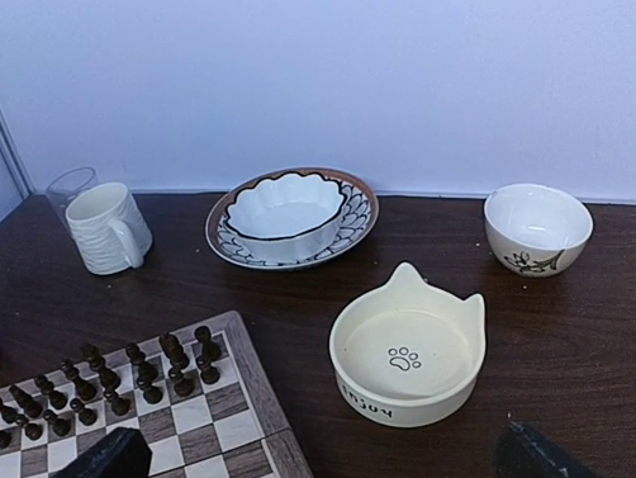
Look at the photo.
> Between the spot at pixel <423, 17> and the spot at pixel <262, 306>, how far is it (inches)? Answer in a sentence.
The spot at pixel <262, 306> and the spot at pixel <423, 17> sit about 15.0 in from each other.
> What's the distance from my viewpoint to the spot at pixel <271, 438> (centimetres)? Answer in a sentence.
The spot at pixel <271, 438> appears at a camera distance of 29.4 cm.
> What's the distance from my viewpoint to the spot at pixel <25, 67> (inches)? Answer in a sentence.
Measured from the camera, the spot at pixel <25, 67> is 24.0 in away.
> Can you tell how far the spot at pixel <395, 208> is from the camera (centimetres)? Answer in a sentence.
From the lens, the spot at pixel <395, 208> is about 55.7 cm away.
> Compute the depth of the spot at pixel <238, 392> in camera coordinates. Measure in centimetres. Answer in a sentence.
The range from the camera to the spot at pixel <238, 392> is 33.0 cm.
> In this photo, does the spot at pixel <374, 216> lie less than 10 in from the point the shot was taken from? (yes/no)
No
